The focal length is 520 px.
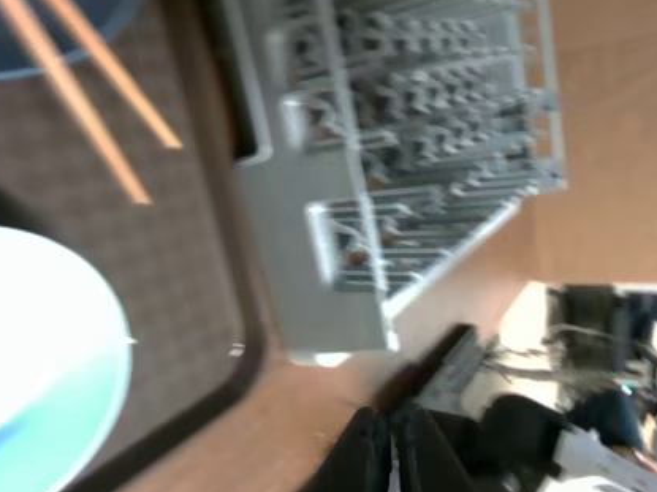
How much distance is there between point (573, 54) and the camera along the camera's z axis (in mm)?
811

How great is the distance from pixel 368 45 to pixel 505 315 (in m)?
0.493

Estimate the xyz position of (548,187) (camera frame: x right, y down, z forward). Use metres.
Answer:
(0.315, -0.084, 0.707)

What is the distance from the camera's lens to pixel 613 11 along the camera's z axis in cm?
76.2

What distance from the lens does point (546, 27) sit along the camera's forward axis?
655 mm

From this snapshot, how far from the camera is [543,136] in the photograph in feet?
2.296

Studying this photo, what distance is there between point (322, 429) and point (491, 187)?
376mm

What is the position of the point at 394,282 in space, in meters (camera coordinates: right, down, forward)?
(0.065, 0.035, 0.497)

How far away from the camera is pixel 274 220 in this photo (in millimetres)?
367

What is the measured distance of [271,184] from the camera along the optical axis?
0.358 meters

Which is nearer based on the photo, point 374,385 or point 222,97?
point 222,97

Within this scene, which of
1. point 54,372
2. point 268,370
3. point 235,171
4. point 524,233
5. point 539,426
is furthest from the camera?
point 524,233

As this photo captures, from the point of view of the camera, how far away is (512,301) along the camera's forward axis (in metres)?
0.813

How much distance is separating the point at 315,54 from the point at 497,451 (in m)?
0.344

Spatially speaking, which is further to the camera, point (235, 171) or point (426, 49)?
point (426, 49)

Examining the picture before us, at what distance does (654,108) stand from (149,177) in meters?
0.777

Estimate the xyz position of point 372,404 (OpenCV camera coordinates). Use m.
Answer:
(0.044, 0.156, 0.503)

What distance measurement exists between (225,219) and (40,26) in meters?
0.152

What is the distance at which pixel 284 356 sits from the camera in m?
0.411

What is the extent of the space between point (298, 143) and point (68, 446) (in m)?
0.209

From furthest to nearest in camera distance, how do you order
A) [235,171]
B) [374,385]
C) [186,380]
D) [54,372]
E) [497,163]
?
1. [497,163]
2. [374,385]
3. [235,171]
4. [186,380]
5. [54,372]

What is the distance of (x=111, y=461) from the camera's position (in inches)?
11.83

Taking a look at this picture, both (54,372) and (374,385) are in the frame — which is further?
(374,385)
